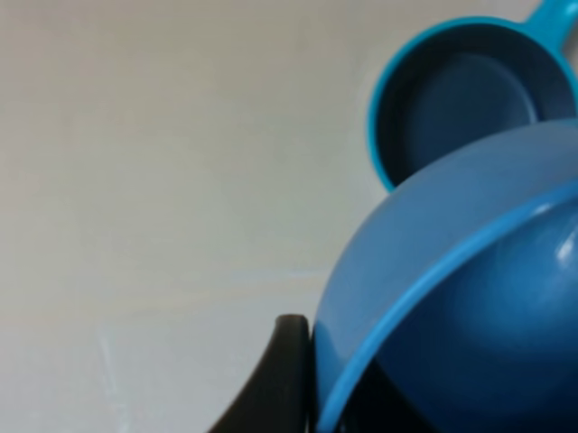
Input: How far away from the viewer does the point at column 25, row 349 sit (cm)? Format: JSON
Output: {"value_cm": 40.3}
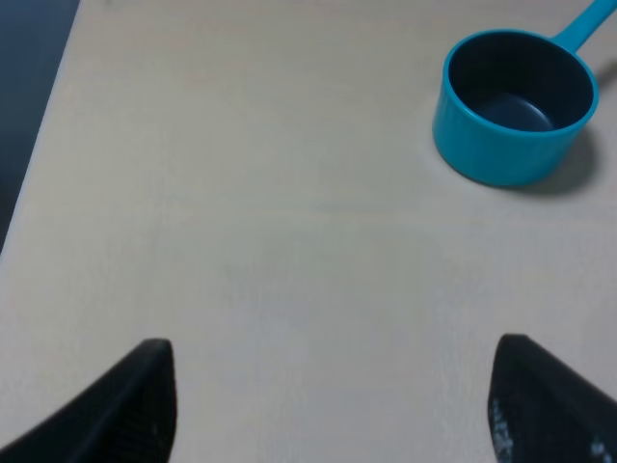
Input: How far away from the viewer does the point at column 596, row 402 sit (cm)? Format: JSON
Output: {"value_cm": 9.2}
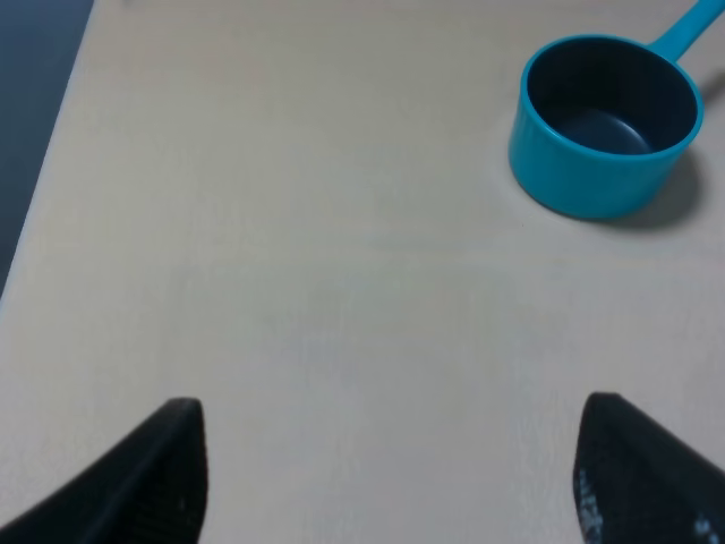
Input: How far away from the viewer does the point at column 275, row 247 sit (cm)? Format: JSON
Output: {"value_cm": 43.0}
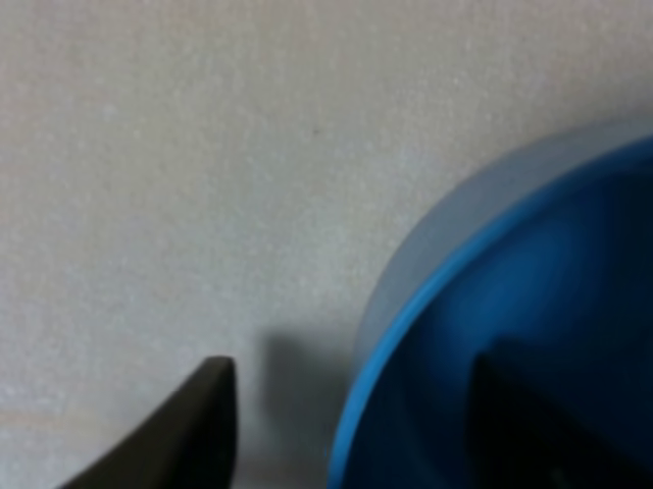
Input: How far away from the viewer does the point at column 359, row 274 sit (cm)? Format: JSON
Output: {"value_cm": 14.1}
